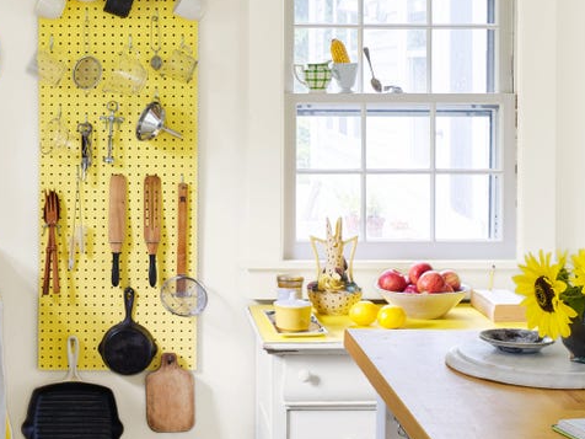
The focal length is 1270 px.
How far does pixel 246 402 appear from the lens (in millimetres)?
4391

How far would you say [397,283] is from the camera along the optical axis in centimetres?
406

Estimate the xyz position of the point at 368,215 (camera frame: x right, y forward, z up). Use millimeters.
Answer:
(262, 4433, 12)

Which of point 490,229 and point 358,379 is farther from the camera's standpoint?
point 490,229

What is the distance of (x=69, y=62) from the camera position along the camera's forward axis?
13.9 ft

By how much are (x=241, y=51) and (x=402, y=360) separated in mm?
2210

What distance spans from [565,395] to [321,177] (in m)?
2.45

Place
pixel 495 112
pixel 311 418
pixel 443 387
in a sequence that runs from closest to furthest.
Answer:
pixel 443 387 < pixel 311 418 < pixel 495 112

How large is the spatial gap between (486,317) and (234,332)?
87cm

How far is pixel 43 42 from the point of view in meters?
4.22

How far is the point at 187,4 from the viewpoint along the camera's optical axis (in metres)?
4.18

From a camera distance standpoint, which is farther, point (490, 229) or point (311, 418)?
point (490, 229)

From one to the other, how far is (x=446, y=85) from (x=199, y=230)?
99 cm

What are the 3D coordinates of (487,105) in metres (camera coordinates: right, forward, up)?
(0.67, 4.43, 0.39)

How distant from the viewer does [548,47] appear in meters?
4.33

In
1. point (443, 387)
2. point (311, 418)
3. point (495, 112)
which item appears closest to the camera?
point (443, 387)

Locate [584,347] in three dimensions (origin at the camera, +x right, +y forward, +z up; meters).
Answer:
(0.49, 2.16, -0.22)

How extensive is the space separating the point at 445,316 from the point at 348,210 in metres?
0.59

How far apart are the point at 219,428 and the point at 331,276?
735 millimetres

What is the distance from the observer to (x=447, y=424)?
1.84 metres

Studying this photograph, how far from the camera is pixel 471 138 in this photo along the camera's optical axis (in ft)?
14.6

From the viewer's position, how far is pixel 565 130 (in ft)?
14.4
